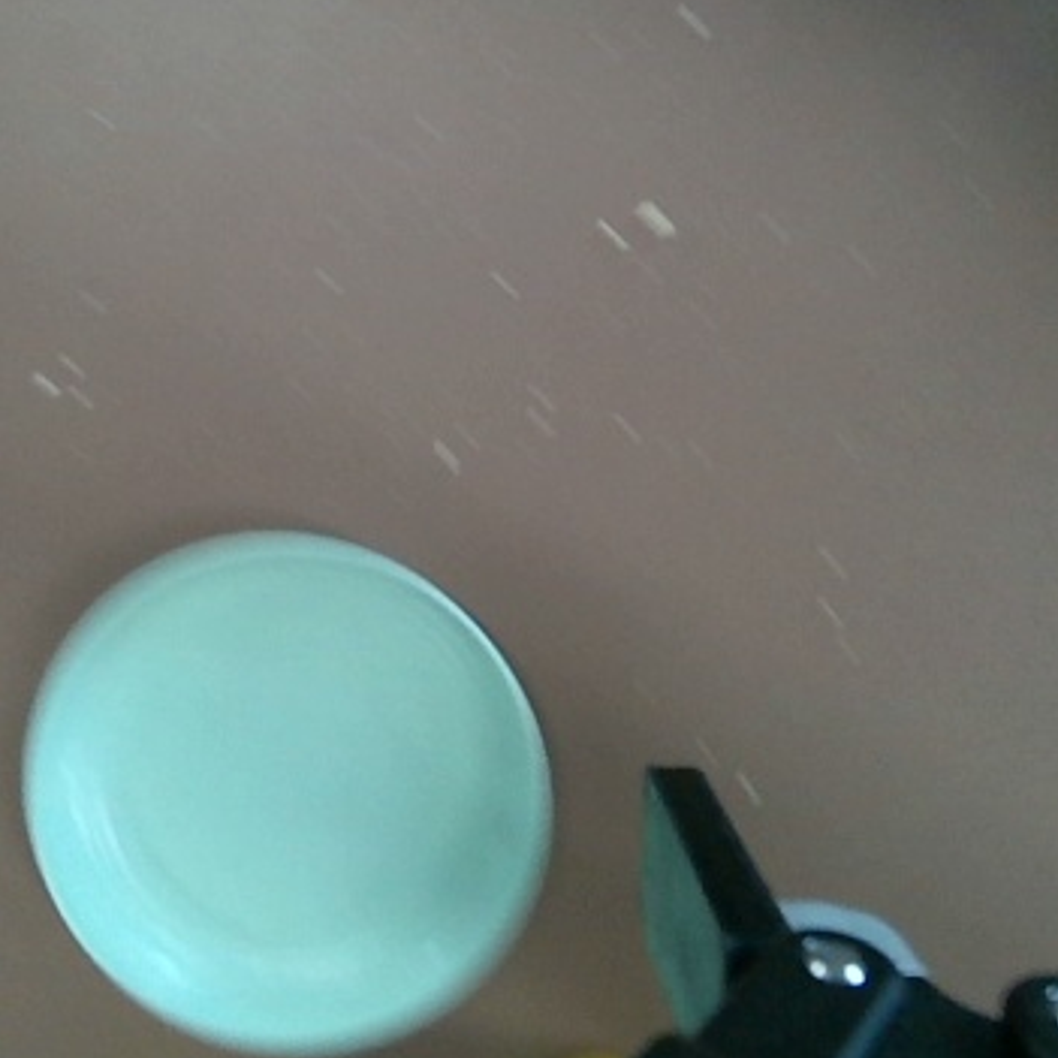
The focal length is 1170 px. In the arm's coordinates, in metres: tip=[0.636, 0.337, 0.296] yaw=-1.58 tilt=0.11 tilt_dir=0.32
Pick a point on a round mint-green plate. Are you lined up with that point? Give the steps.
Round mint-green plate: pixel (284, 776)
Spot straight below the gripper: (385, 511)
Offset right in the image: about -0.041 m
Offset up in the image: about -0.105 m
Image right, in the arm's axes = (cos(yaw), sin(yaw)) = (cos(-1.58), sin(-1.58)) = (-0.009, -1.000)
Image up, in the arm's axes = (-sin(yaw), cos(yaw)) = (1.000, -0.009)
Move = offset right * image right + offset up * image up = -0.041 * (-0.009, -1.000) + (-0.105) * (1.000, -0.009) = (-0.105, 0.042) m
Goal = tip + move = (0.636, 0.337) + (-0.105, 0.042) = (0.531, 0.379) m
Distance to move = sqrt((-0.105)^2 + 0.042^2) = 0.113 m
Lined up (within 0.02 m)? 0.113 >= 0.02, so no
